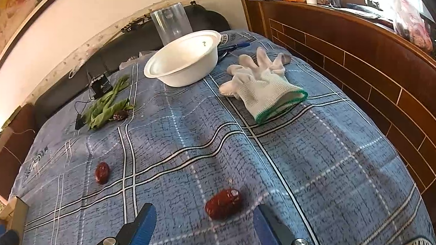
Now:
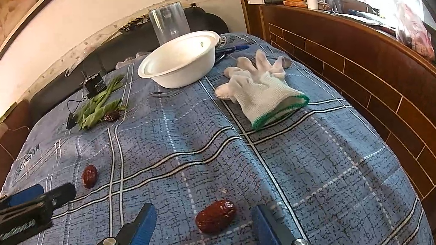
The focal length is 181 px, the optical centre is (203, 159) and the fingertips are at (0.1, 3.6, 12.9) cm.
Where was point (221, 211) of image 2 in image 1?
[228, 199]
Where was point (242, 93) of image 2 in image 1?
[244, 89]
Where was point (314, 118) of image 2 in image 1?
[313, 111]
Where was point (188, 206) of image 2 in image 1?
[198, 196]
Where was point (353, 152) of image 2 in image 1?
[349, 143]
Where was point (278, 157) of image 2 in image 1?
[279, 149]
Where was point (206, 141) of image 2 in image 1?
[211, 134]
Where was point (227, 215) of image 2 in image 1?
[234, 203]
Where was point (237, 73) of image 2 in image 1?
[239, 71]
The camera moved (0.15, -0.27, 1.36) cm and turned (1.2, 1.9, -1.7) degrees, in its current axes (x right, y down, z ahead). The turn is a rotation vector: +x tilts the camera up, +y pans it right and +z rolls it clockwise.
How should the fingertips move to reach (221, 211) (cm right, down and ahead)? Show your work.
Same point in image 1: (228, 199)
Lens distortion: small
Corrected for the turn = (228, 199) rotated by (-1.2, -1.9, 1.7) degrees = (221, 203)
Disparity in y = 203 - 211 = -8 px, too small to triangulate
Depth by eye ~ 12.0 cm
Right of the camera ~ 1.2 cm
Down from the camera ~ 3.6 cm
From the fingertips = (right, down, depth) - fingertips = (1.2, 3.6, 12.0) - (0.1, 3.6, 12.9) = (1.1, 0.0, -0.9) cm
Between the fingers? yes
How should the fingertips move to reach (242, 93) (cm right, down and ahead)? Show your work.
Same point in image 1: (244, 89)
Lens distortion: small
Corrected for the turn = (244, 89) rotated by (-1.2, -1.9, 1.7) degrees = (239, 95)
Disparity in x = 239 - 242 = -3 px, too small to triangulate
Depth by eye ~ 19.2 cm
Right of the camera ~ 4.4 cm
Down from the camera ~ -7.5 cm
From the fingertips = (right, down, depth) - fingertips = (4.4, -7.5, 19.2) - (0.1, 3.6, 12.9) = (4.3, -11.1, 6.3) cm
Between the fingers? no
